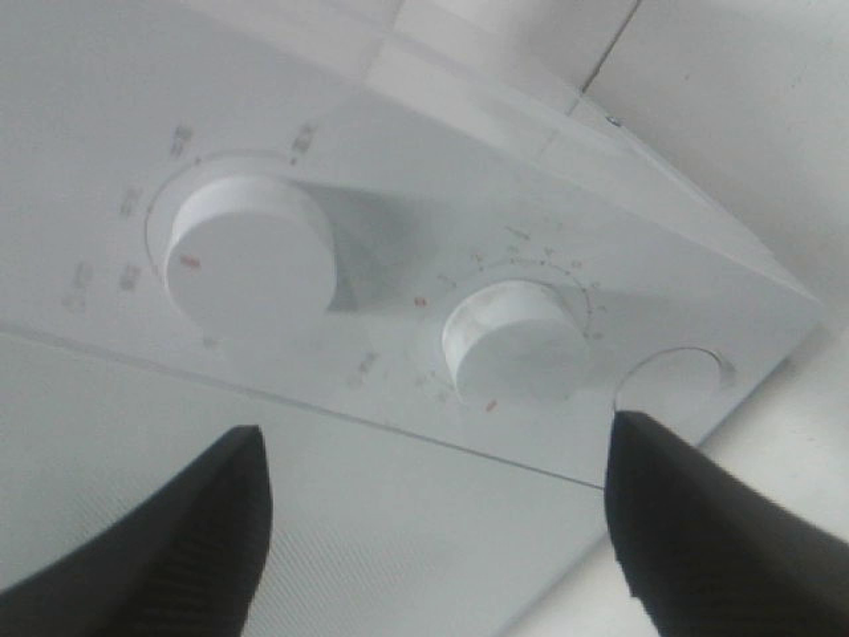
The left/right displacement of the round button at column 677, row 385 relative to the tool tip is 7.8 centimeters right.
The range from the camera to the round button at column 677, row 385 is 20.4 centimeters.
Relative to the gripper's fingertips, the top knob at column 251, row 259 is positioned 3.7 centimeters left, 2.8 centimeters up and 3.7 centimeters forward.
